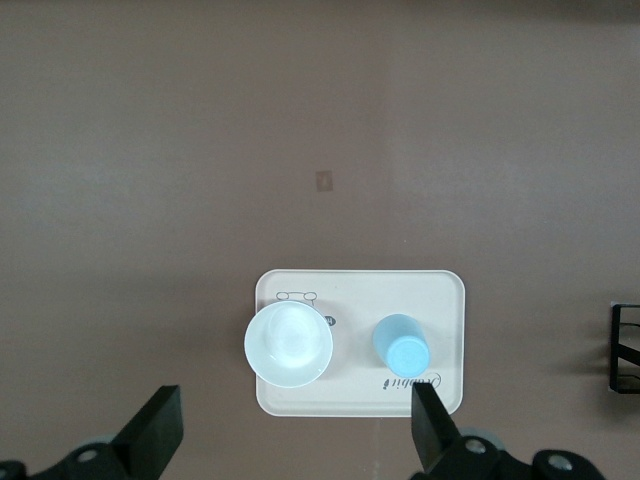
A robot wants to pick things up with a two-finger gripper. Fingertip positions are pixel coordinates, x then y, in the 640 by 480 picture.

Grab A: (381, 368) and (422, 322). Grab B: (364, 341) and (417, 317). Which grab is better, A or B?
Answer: A

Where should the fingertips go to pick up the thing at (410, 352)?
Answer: [[375, 361], [427, 329]]

